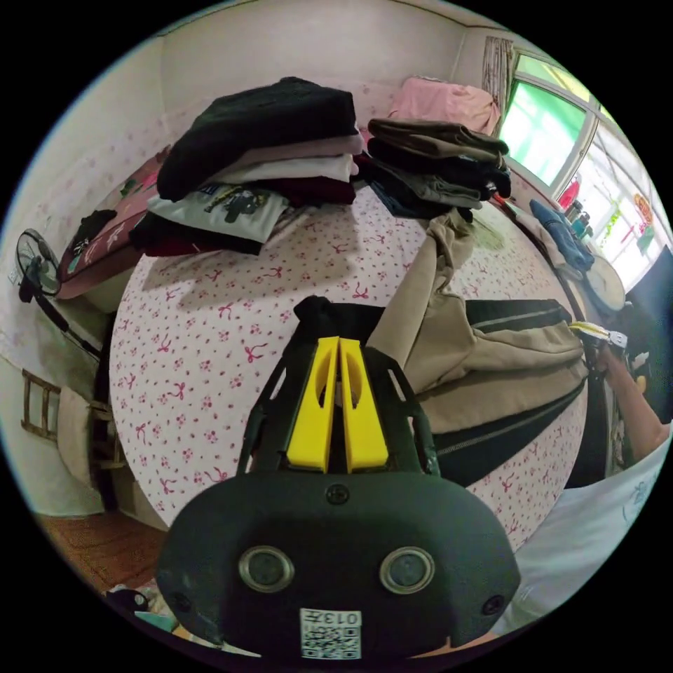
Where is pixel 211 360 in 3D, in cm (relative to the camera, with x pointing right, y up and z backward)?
(-20.0, -3.1, -27.1)

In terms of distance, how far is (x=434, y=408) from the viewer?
9.54 inches

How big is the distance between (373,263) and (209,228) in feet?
1.061

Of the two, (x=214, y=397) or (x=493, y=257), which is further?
(x=493, y=257)

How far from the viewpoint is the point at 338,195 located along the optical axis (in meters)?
0.386

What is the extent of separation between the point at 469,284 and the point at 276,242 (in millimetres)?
441

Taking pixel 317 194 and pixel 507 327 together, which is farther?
pixel 317 194

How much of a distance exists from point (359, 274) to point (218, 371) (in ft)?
0.973

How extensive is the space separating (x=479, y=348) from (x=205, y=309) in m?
0.463

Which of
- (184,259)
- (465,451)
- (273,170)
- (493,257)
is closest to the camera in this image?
(465,451)

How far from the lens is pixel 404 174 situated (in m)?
0.429

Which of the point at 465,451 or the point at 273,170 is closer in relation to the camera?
the point at 465,451

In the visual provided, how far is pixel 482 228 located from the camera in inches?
20.17

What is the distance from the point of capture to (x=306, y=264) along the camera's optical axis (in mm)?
360

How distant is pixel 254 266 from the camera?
351 mm

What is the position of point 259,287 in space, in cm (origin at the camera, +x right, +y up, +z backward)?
(-14.4, 9.8, -33.1)

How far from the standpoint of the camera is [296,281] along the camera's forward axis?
341 mm

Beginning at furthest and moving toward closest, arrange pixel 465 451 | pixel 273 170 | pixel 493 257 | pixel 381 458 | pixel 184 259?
pixel 493 257 > pixel 184 259 > pixel 273 170 > pixel 465 451 > pixel 381 458

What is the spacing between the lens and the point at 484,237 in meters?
0.486

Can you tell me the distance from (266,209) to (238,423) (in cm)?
36.9

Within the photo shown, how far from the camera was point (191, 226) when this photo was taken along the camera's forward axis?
0.266m

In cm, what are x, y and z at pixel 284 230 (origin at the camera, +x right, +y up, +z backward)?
(-12.2, 25.0, -39.7)

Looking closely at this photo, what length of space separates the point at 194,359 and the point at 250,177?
0.348 m
